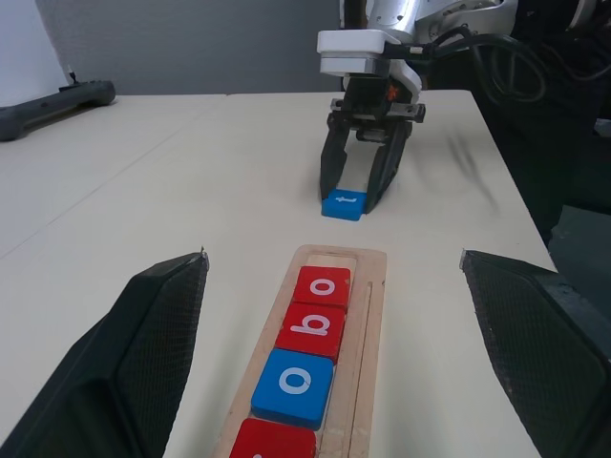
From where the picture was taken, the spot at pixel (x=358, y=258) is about 7.4 inches away.
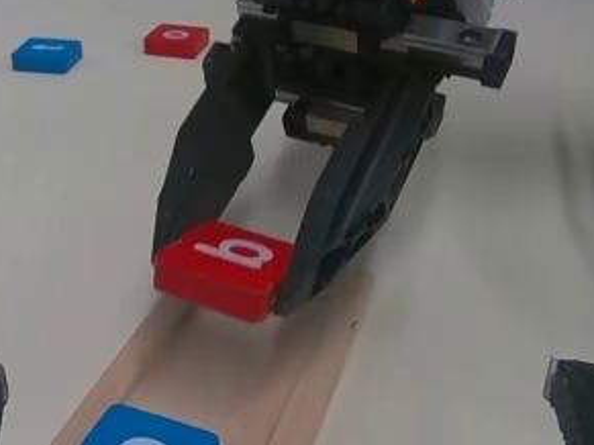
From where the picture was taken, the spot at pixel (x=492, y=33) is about 8.7 inches away.
